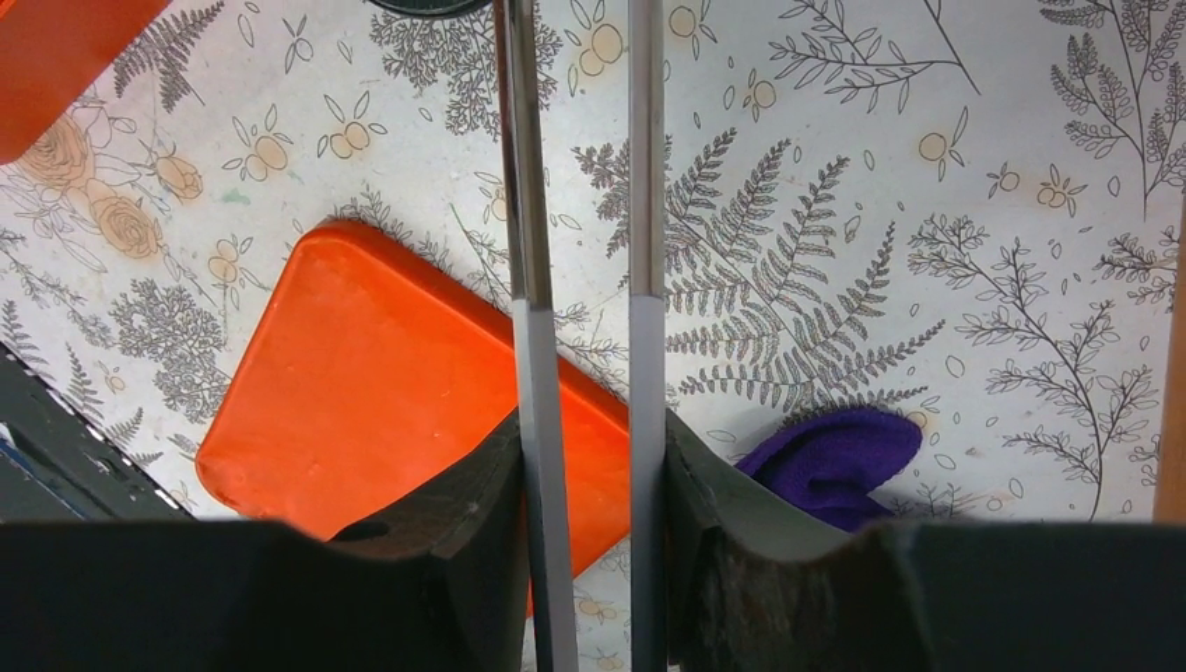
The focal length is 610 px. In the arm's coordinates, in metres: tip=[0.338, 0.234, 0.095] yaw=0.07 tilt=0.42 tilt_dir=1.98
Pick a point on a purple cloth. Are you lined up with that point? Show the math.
Purple cloth: at (834, 455)
Where the gripper would land: (595, 417)
Gap right in the picture ≈ 0.081 m
Gap up in the picture ≈ -0.064 m
Picture right, in the arm's axes = (cos(yaw), sin(yaw)) = (cos(0.07), sin(0.07)) = (0.998, 0.070)
Picture up, in the arm's axes = (-sin(yaw), cos(yaw)) = (-0.070, 0.998)
Move = gap right × picture right + gap up × picture up = 0.081 × (0.998, 0.070) + (-0.064) × (-0.070, 0.998) = (0.085, -0.058) m
Target = tip + move = (0.338, 0.234) + (0.085, -0.058) = (0.423, 0.176) m
Distance to move = √(0.085² + (-0.058)²) = 0.103 m
Lined up (within 0.02 m)? 0.103 ≥ 0.02, so no
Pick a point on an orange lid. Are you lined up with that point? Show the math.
Orange lid: at (372, 391)
Where the gripper would land: (595, 417)
Gap right in the picture ≈ -0.113 m
Gap up in the picture ≈ -0.054 m, ignoring height (the point only appears above the landing spot because of the viewpoint)
Picture right, in the arm's axes = (cos(yaw), sin(yaw)) = (cos(0.07), sin(0.07)) = (0.998, 0.070)
Picture up, in the arm's axes = (-sin(yaw), cos(yaw)) = (-0.070, 0.998)
Move = gap right × picture right + gap up × picture up = -0.113 × (0.998, 0.070) + (-0.054) × (-0.070, 0.998) = (-0.109, -0.062) m
Target = tip + move = (0.338, 0.234) + (-0.109, -0.062) = (0.229, 0.172) m
Distance to move = √((-0.109)² + (-0.062)²) = 0.125 m
Lined up (within 0.02 m)? 0.125 ≥ 0.02, so no
